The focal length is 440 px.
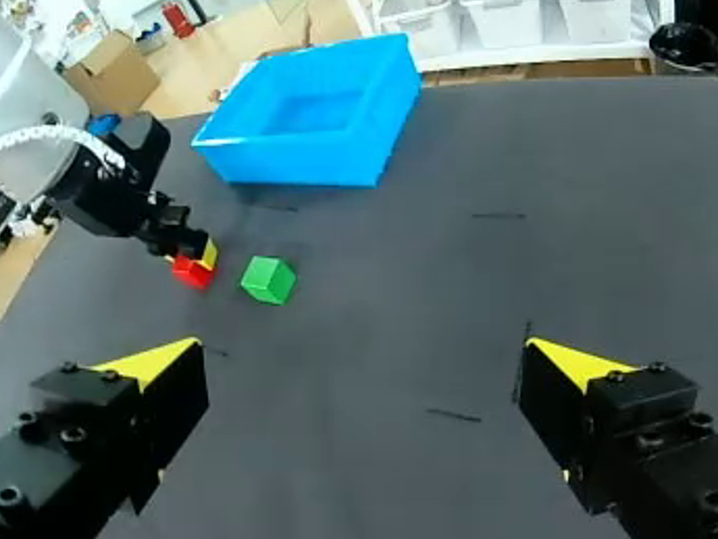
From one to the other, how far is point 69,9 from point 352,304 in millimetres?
5071

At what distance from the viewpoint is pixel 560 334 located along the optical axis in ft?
0.868

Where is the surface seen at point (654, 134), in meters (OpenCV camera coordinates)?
(0.253, -0.106, 0.302)

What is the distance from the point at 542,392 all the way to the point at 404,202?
29.9 centimetres

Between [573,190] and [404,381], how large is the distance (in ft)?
0.641

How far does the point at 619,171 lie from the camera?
0.304 metres

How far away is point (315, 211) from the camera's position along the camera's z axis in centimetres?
42.8

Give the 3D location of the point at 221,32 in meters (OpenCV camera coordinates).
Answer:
(-1.211, -1.972, 3.233)

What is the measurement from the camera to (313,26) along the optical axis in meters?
2.514

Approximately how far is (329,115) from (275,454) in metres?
0.387

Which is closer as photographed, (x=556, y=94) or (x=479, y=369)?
(x=479, y=369)

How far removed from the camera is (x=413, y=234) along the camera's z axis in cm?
36.2

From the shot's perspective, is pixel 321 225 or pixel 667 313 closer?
pixel 667 313

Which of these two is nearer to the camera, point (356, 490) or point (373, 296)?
point (356, 490)

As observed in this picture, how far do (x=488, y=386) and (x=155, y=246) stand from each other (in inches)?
11.63

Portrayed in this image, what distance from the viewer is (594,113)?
345 mm

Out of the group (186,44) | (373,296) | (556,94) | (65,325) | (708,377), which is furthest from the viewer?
(186,44)

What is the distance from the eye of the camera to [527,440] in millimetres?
239

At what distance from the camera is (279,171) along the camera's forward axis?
0.450 m

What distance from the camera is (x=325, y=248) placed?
1.296 feet

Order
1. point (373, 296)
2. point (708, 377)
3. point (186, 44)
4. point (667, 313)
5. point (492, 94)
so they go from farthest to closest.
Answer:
point (186, 44) > point (492, 94) > point (373, 296) > point (667, 313) > point (708, 377)

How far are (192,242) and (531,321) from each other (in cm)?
29.1

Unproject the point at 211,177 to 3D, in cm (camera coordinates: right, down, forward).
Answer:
(-19.3, -11.4, 54.3)
